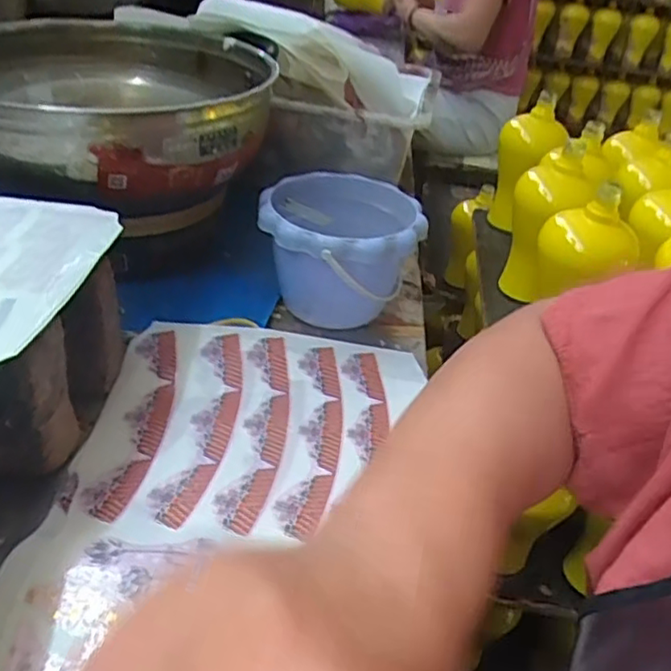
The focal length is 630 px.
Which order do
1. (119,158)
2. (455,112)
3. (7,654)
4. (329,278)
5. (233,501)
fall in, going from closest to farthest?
1. (7,654)
2. (233,501)
3. (119,158)
4. (329,278)
5. (455,112)

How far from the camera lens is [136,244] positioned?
620mm

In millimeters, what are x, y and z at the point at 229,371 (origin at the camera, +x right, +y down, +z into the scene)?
(-93, 31, 556)

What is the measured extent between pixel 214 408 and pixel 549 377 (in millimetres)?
302

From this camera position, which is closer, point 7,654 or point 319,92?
point 7,654

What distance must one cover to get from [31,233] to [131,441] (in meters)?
0.169

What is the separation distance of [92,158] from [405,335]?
0.331m

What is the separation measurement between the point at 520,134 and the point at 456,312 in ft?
1.232

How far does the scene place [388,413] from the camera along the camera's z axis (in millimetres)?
545

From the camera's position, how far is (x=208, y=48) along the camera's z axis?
0.717 meters

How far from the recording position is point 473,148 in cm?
233.5

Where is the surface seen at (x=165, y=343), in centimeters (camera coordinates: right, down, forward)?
(-15.3, 0.7, 57.1)

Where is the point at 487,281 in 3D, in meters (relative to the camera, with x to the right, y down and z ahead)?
(0.211, -0.075, 0.878)

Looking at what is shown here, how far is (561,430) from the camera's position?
11.69 inches

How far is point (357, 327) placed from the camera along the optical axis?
2.109 feet

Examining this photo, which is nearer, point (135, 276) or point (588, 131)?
point (135, 276)

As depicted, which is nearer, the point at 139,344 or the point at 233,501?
the point at 233,501

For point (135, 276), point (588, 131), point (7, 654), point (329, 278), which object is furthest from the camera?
point (588, 131)

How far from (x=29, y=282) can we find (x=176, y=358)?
0.172 meters

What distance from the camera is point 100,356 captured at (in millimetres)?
487

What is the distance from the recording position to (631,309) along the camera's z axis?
11.40 inches

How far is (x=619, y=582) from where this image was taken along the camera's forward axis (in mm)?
266

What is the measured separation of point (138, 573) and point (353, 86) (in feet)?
2.187
